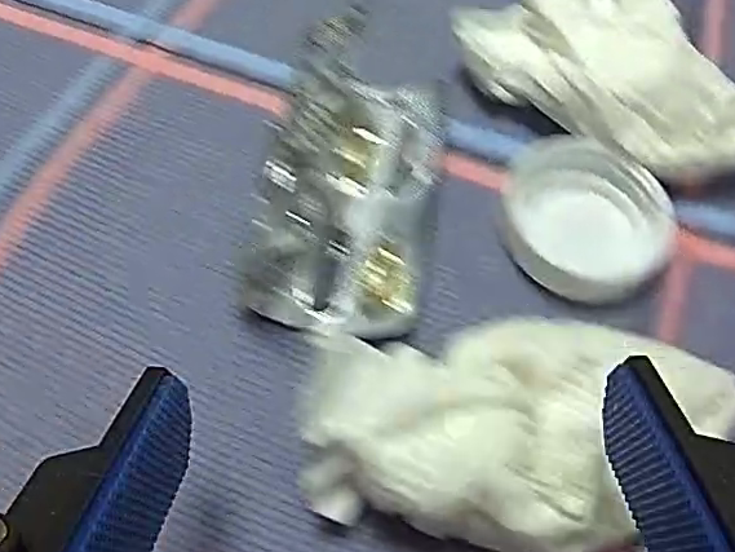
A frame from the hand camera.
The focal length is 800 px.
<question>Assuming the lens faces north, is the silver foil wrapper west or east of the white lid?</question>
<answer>west</answer>
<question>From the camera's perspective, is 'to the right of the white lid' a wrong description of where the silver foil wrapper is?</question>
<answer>yes</answer>
